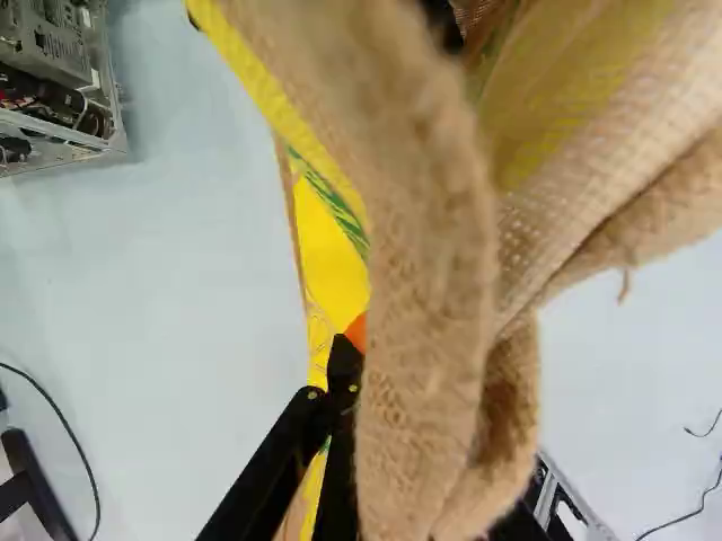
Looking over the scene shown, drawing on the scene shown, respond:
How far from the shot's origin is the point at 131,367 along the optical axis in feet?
2.842

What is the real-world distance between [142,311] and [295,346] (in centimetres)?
48.1

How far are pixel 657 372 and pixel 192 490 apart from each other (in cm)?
166.1

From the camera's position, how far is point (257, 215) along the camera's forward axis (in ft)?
2.488

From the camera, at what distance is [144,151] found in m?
0.723

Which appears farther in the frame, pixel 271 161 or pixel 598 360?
pixel 598 360

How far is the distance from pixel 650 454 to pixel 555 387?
0.485 metres

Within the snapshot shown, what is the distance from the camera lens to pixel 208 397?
88.5 centimetres

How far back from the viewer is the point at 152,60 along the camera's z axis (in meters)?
0.671

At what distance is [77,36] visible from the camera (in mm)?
548

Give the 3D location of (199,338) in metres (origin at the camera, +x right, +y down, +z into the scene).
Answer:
(-0.538, 0.180, 0.841)

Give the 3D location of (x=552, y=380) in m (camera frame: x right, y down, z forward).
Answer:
(0.583, 0.320, 0.861)

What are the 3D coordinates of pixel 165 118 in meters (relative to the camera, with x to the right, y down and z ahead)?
(-0.546, -0.432, 0.704)

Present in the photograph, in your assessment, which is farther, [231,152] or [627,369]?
[627,369]

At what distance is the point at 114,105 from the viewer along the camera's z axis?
656 millimetres

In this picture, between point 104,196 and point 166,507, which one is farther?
point 166,507

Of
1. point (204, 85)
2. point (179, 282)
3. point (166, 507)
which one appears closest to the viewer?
point (204, 85)

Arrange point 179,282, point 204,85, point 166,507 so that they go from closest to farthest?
point 204,85
point 179,282
point 166,507

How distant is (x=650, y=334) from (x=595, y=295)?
0.789ft

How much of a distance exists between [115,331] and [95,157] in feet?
1.706

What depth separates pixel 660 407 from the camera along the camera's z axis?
2.882 ft

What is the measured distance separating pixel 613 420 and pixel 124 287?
1635mm

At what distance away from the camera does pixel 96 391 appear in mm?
887
